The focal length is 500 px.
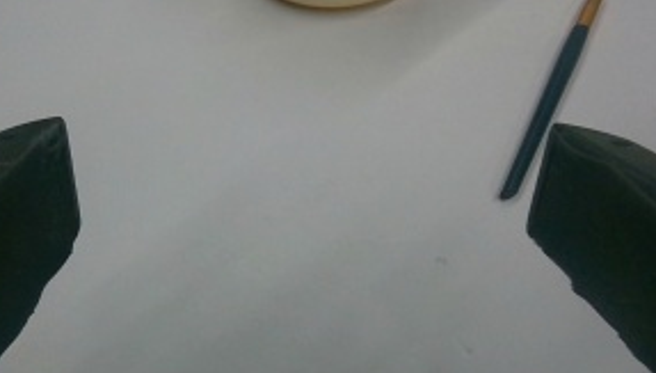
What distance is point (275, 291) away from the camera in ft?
0.541

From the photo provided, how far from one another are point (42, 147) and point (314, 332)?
0.344 feet

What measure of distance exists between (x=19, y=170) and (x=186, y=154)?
5.33 inches

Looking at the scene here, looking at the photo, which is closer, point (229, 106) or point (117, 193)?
point (117, 193)

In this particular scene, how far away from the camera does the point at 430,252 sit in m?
0.173

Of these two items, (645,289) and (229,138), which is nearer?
(645,289)

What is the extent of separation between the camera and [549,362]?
151 millimetres

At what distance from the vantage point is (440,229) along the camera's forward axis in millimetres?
179

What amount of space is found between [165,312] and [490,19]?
0.206 m

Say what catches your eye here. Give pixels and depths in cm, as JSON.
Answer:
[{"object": "pencil", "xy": [552, 92], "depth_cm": 21.9}]

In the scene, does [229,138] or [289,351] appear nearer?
[289,351]

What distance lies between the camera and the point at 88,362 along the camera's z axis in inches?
5.89

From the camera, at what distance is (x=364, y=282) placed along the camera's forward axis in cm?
16.7

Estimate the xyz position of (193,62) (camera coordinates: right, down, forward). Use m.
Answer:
(-0.068, -0.062, 0.242)

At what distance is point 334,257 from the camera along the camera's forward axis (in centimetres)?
17.2

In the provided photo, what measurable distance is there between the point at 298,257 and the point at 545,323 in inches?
3.06

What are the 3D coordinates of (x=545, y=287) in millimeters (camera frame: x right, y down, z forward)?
(67, 31, 166)

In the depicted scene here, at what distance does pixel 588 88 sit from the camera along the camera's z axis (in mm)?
223
